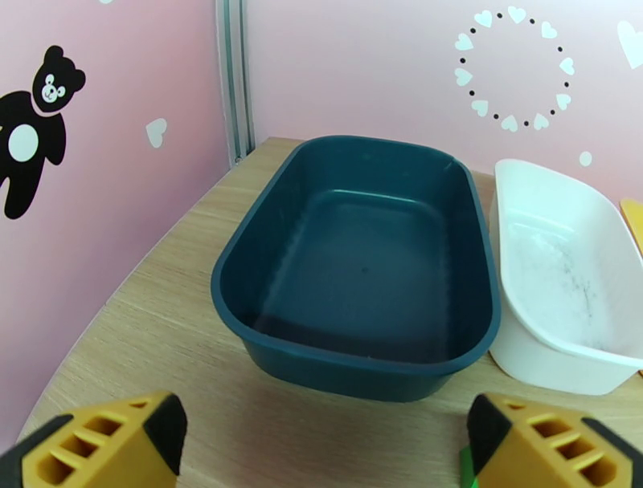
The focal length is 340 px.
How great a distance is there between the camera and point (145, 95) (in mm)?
296

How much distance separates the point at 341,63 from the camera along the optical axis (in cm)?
39.0

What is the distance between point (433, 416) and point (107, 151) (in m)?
0.357

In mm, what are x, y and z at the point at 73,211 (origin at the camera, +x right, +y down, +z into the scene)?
(-233, -37, 244)

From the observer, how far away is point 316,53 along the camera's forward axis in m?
0.389

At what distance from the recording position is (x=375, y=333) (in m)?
0.229

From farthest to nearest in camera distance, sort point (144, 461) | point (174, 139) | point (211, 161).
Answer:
1. point (211, 161)
2. point (174, 139)
3. point (144, 461)

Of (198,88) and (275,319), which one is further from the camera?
(198,88)

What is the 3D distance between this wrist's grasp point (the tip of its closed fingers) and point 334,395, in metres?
0.115

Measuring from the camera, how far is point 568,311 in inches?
9.24

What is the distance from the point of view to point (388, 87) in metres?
0.394

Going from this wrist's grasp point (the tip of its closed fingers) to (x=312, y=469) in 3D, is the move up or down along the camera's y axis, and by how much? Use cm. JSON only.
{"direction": "down", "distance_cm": 7.4}

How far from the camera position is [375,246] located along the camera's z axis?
298 mm

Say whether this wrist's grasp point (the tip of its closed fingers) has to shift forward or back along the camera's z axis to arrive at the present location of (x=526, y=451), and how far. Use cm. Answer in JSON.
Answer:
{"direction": "back", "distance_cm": 3.3}

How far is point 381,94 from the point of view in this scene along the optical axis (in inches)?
15.84

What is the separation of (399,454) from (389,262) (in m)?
0.159

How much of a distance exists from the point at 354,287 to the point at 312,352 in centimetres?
11.9

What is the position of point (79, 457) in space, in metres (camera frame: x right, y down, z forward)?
(-0.054, 0.045, 0.046)

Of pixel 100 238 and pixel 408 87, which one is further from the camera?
pixel 408 87

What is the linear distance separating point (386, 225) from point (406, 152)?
7.6 centimetres

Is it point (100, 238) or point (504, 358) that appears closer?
point (504, 358)

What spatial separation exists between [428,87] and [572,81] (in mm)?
203

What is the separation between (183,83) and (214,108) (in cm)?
7.5

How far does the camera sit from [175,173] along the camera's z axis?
1.247 ft

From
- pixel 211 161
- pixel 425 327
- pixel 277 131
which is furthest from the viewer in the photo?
pixel 277 131

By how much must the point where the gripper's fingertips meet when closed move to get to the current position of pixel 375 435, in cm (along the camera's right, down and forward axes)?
(2.8, 6.0, 8.5)

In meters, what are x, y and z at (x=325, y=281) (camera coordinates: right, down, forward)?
(0.001, 0.024, 0.267)
